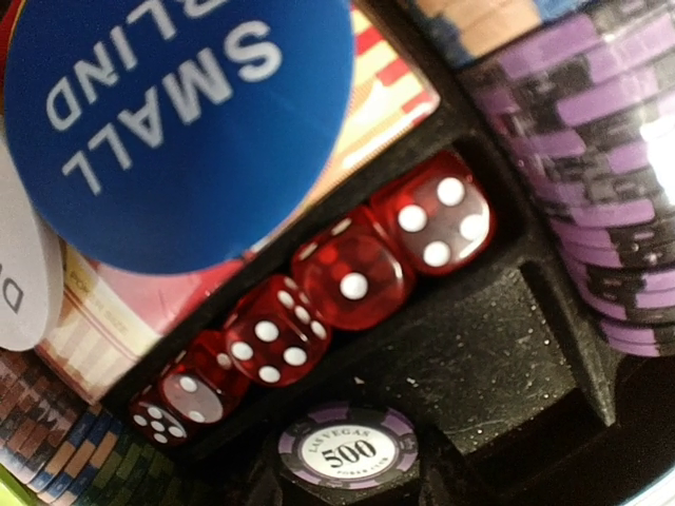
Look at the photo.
Can you tell me whether the spot at (598, 480) or the spot at (137, 157) is closer to the camera?
a: the spot at (598, 480)
b: the spot at (137, 157)
b: the spot at (137, 157)

Can you tell me whether the spot at (194, 411) or the spot at (81, 131) is closer to the camera?
a: the spot at (81, 131)
b: the spot at (194, 411)
a: the spot at (81, 131)

Can you tell me whether the spot at (149, 406) or the spot at (613, 61) is closer to the camera?
a: the spot at (149, 406)
b: the spot at (613, 61)
b: the spot at (613, 61)

What's the distance to the spot at (247, 39) from the camera position?
a: 4.6 cm
b: 3.0 cm
c: 1.9 cm
d: 1.2 cm
b: 3.0 cm

what is distance between the spot at (613, 61) and the spot at (598, 480)
a: 10.3 cm
b: 17.7 cm
a: 10.3 cm

